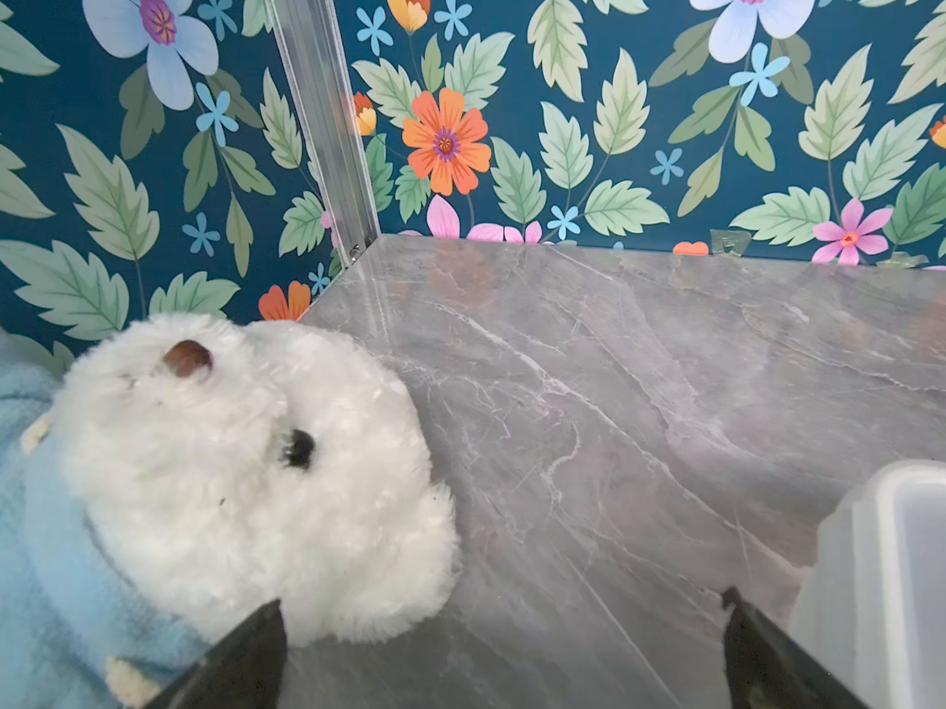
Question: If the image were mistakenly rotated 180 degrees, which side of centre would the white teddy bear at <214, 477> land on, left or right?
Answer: right

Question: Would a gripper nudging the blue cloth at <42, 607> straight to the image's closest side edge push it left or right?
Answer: left

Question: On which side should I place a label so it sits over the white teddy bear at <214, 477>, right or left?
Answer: left

